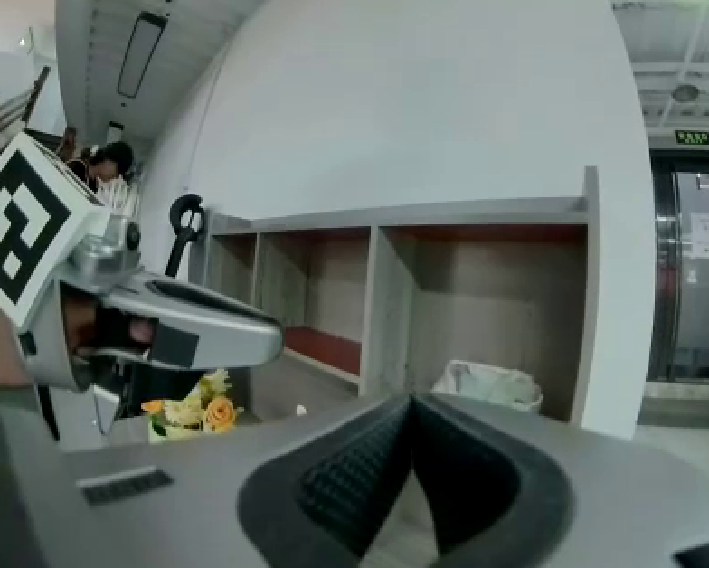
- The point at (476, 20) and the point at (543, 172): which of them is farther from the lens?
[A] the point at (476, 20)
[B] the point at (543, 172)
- [A]
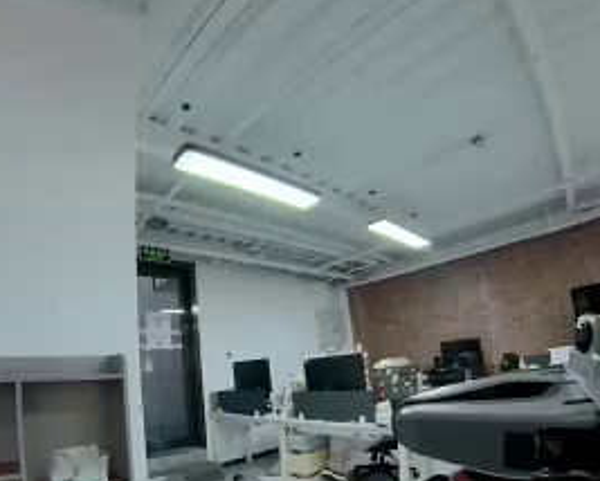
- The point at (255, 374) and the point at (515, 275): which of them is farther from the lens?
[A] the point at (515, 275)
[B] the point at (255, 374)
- [A]
